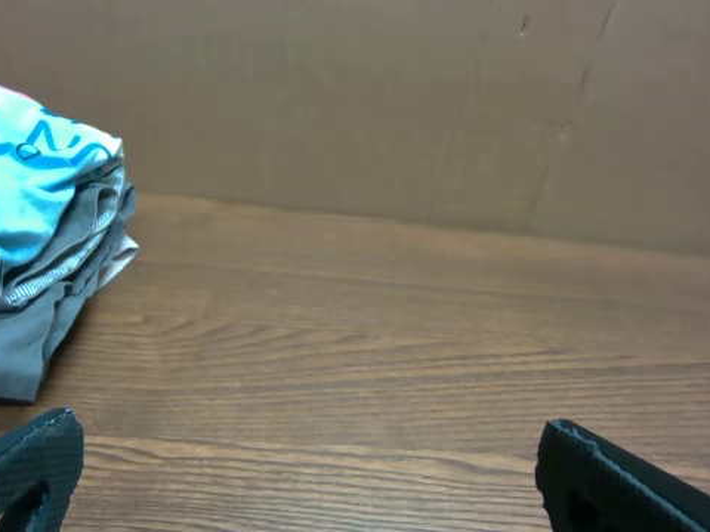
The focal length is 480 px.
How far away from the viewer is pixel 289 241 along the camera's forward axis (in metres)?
0.537

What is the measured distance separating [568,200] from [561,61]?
0.620 feet

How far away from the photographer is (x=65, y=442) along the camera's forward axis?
0.085m

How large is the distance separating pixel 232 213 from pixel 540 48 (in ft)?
1.348

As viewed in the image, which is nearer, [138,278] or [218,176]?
[138,278]

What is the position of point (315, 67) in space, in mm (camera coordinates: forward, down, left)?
(543, -226, 45)

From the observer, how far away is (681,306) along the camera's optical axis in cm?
58.4

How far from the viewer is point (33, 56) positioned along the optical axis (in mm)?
488

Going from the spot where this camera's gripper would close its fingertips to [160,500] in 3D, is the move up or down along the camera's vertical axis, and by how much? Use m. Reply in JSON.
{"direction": "down", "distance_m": 0.092}

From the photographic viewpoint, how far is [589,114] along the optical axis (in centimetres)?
63.1

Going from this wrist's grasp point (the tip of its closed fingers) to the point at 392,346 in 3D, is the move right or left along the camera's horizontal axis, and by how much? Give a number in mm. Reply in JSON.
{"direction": "right", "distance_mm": 40}

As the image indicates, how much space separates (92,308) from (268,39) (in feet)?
1.118

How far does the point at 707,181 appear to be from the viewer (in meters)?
0.712

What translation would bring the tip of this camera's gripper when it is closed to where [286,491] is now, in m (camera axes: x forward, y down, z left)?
(0.175, 0.094, 0.030)

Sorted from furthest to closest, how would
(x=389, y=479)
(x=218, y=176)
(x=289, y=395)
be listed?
(x=218, y=176)
(x=289, y=395)
(x=389, y=479)

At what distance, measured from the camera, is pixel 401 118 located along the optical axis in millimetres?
590

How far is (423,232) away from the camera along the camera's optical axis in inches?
24.95

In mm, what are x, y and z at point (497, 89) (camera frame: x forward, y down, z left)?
(593, -212, -170)

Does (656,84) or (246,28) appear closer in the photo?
(246,28)

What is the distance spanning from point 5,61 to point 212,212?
27.1cm

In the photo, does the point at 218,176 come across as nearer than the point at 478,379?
No

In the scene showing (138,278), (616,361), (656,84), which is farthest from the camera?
(656,84)

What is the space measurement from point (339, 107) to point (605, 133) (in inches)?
13.84

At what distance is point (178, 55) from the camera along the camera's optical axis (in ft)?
1.677

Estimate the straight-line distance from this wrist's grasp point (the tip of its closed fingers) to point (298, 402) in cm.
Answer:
24.5

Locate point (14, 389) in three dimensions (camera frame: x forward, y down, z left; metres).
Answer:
(0.236, 0.065, 0.179)

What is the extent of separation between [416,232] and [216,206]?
0.255 meters
